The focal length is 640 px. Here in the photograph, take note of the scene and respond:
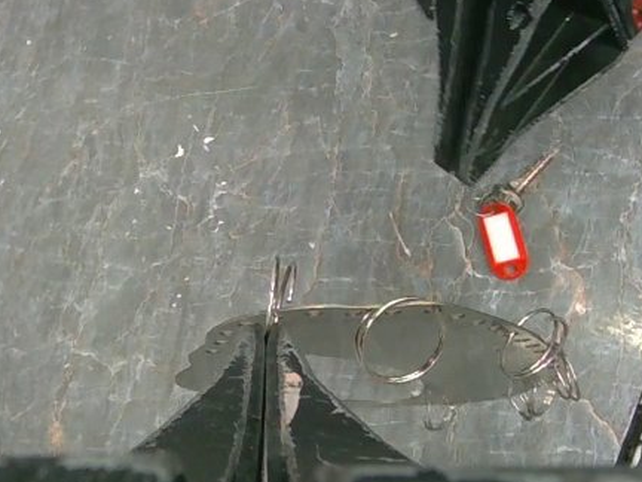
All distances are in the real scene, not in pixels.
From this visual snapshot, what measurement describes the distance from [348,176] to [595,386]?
0.659ft

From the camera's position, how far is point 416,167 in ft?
1.427

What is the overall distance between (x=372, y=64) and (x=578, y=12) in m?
0.252

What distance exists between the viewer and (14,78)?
590 millimetres

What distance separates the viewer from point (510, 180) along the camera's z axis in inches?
16.23

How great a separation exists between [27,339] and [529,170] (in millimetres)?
384

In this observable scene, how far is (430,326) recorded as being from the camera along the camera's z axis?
1.299 ft

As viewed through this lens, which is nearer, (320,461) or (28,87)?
(320,461)

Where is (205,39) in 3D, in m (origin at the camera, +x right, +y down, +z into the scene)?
(-0.096, -0.167, 0.532)

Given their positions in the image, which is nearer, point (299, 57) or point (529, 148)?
point (529, 148)

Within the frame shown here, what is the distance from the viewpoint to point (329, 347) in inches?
16.13

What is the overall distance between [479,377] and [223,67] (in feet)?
1.013

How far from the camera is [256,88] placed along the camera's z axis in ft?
1.632

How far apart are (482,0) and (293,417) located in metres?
0.201

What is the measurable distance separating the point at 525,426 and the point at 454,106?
0.191 metres

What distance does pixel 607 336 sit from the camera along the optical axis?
0.365 metres

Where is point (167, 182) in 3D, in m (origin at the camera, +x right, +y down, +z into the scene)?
(-0.120, -0.045, 0.493)

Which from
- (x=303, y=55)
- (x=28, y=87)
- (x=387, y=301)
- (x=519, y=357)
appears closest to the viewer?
(x=519, y=357)

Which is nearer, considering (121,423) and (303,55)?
(121,423)

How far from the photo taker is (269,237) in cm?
45.0

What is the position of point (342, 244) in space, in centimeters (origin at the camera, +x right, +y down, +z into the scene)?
(1.4, 0.3, 43.1)

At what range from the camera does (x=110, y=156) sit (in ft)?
1.705

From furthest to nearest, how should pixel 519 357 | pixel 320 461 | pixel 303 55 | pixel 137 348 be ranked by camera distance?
pixel 303 55
pixel 137 348
pixel 519 357
pixel 320 461
